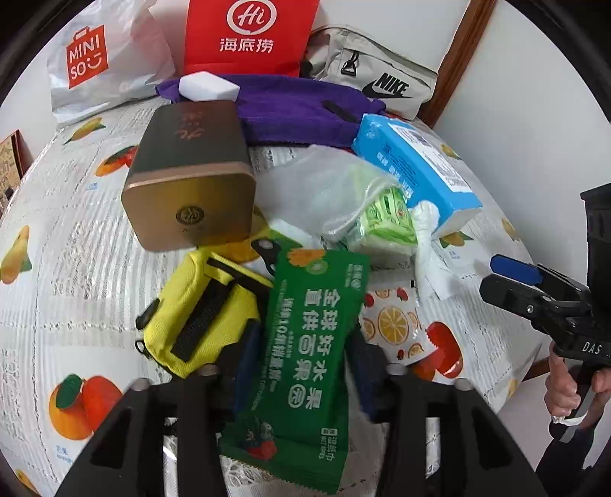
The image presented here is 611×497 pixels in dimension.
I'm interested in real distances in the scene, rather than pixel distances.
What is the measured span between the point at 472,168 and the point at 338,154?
2.087 feet

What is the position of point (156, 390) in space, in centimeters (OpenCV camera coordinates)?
(-5.4, 4.7, 6.6)

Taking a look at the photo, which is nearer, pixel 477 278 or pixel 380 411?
pixel 380 411

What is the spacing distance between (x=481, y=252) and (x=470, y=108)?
58.5 cm

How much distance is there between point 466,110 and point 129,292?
34.60 inches

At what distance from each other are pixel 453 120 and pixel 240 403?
0.868m

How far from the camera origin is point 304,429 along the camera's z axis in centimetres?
8.3

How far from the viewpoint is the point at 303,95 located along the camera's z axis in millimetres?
351

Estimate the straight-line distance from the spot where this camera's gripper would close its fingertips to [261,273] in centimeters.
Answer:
4.8

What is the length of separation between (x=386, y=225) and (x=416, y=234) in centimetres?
3.6

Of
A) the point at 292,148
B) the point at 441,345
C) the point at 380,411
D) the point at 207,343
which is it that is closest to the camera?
the point at 380,411

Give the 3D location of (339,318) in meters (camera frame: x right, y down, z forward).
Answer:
(0.017, 0.024, 0.104)

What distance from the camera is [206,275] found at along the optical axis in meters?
0.119

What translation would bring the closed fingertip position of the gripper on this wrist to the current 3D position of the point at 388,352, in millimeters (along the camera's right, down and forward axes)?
(60, 25, 16)

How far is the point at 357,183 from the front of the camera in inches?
6.43

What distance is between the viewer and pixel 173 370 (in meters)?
0.092

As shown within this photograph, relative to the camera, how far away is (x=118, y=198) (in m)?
0.157

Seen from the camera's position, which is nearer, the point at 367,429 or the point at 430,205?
the point at 367,429

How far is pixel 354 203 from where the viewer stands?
159mm

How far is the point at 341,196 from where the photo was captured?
17.2 cm

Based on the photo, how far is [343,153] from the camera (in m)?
0.185

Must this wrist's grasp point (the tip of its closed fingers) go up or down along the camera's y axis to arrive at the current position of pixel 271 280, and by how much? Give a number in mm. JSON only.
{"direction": "up", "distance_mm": 25}

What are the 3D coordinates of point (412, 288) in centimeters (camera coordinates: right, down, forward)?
(9.3, 1.9, 18.2)

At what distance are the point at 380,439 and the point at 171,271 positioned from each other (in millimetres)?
176

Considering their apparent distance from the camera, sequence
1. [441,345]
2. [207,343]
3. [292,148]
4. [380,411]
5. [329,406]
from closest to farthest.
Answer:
[380,411] < [329,406] < [207,343] < [441,345] < [292,148]

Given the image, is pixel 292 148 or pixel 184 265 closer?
pixel 184 265

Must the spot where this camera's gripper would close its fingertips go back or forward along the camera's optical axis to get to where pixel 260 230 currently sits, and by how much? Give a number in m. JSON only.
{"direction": "forward", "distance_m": 0.046}
